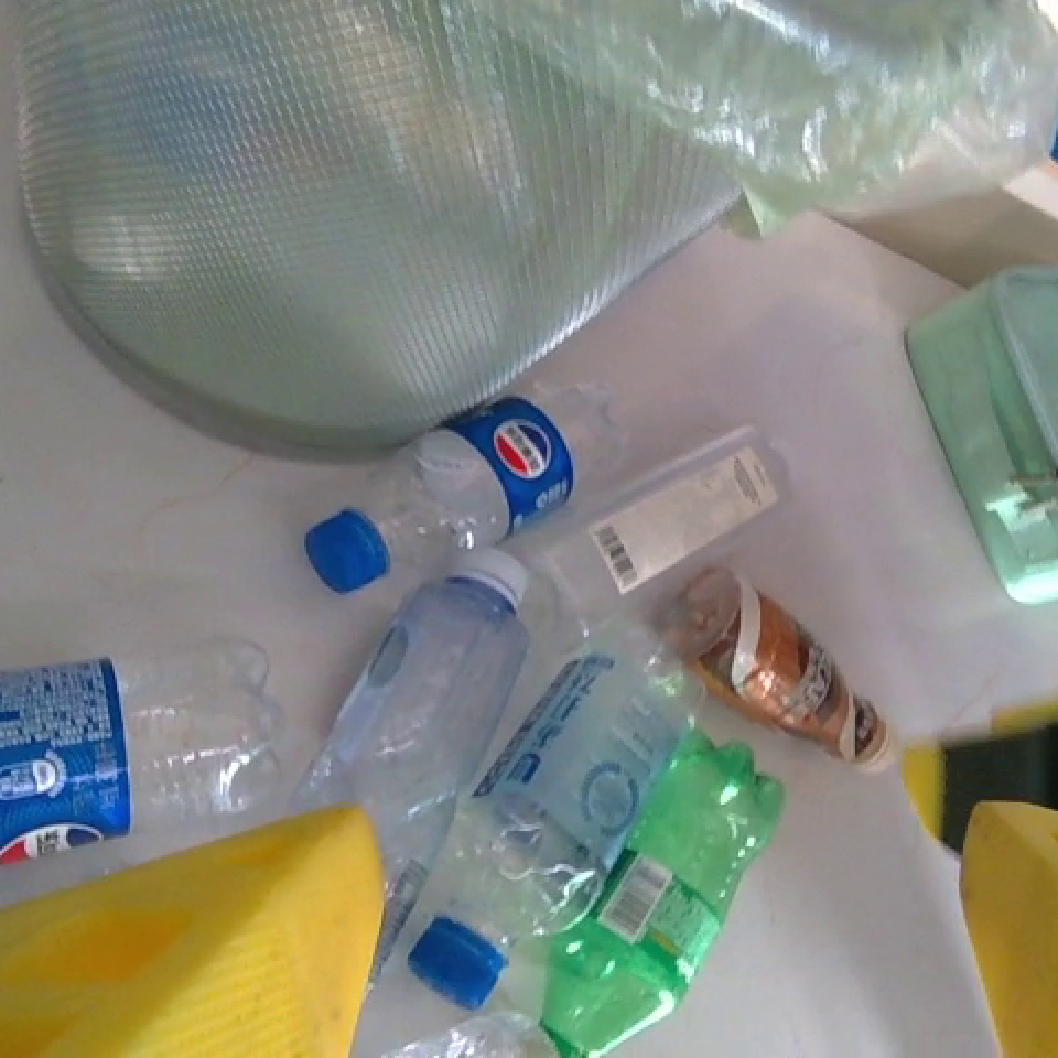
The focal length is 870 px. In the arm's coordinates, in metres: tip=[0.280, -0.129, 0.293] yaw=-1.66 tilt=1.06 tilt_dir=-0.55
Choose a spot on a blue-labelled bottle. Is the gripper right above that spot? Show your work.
Blue-labelled bottle: at (82, 761)
Where the gripper would land: (174, 913)
Gap right in the image ≈ -0.042 m
Gap up in the image ≈ 0.037 m
Image right, in the arm's axes = (cos(yaw), sin(yaw)) = (cos(-1.66), sin(-1.66)) = (-0.089, -0.996)
Image up, in the arm's axes = (-sin(yaw), cos(yaw)) = (0.996, -0.089)
Move = gap right * image right + gap up * image up = -0.042 * (-0.089, -0.996) + 0.037 * (0.996, -0.089) = (0.041, 0.039) m
Goal = tip + move = (0.280, -0.129) + (0.041, 0.039) = (0.321, -0.090) m
Distance to move = sqrt(0.041^2 + 0.039^2) = 0.057 m
Lined up (within 0.02 m)? 0.057 >= 0.02, so no
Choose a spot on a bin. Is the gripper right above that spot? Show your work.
Bin: at (347, 221)
Where the gripper would land: (174, 913)
Gap right in the image ≈ -0.023 m (measured parallel to the ground, though from here the point appears right of the landing spot)
Gap up in the image ≈ 0.164 m
Image right, in the arm's axes = (cos(yaw), sin(yaw)) = (cos(-1.66), sin(-1.66)) = (-0.089, -0.996)
Image up, in the arm's axes = (-sin(yaw), cos(yaw)) = (0.996, -0.089)
Move = gap right * image right + gap up * image up = -0.023 * (-0.089, -0.996) + 0.164 * (0.996, -0.089) = (0.165, 0.008) m
Goal = tip + move = (0.280, -0.129) + (0.165, 0.008) = (0.445, -0.121) m
Distance to move = sqrt(0.165^2 + 0.008^2) = 0.165 m
Lined up (within 0.02 m)? 0.165 >= 0.02, so no
